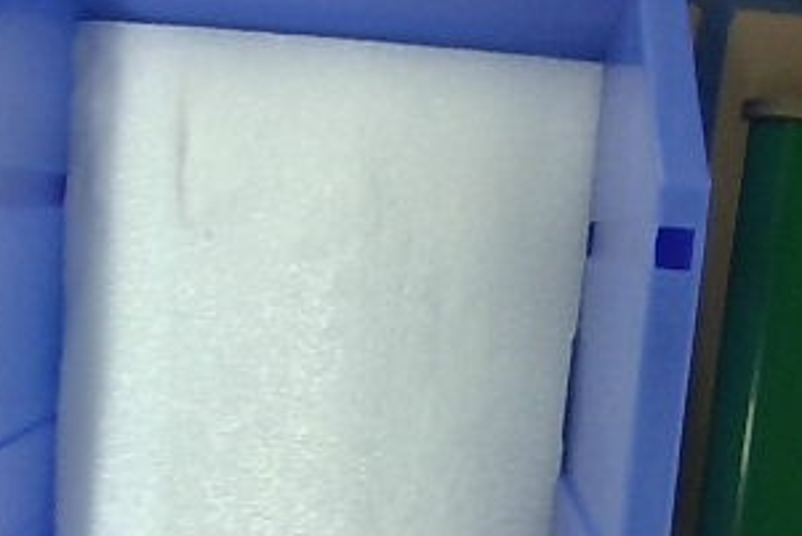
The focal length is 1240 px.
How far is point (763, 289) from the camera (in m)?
0.364
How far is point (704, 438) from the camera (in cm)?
40.7
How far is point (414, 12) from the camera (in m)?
0.391
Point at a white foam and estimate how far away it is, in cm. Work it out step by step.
Position in the image: (329, 233)
Opposite edges: (63, 396), (556, 443)
Span in pixels = sqrt((556 - 63)^2 + (443 - 396)^2) = 495 px
Real span ≈ 16.7 cm
Depth = focal length * real span / span in pixels = 1240 * 16.7 / 495 = 41.8 cm
